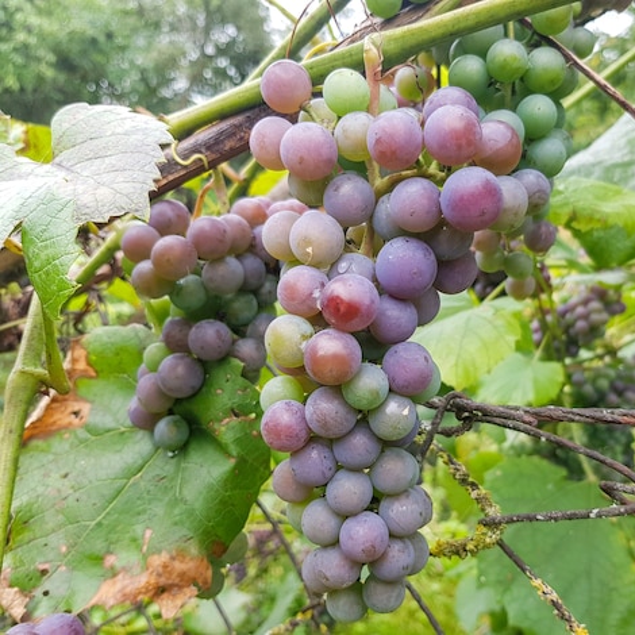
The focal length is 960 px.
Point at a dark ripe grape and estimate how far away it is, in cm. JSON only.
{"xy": [472, 199], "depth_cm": 23.6}
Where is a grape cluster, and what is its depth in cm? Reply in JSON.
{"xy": [199, 301], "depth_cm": 31.5}
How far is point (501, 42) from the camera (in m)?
0.28
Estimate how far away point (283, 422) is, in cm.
24.4
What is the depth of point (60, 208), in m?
0.26
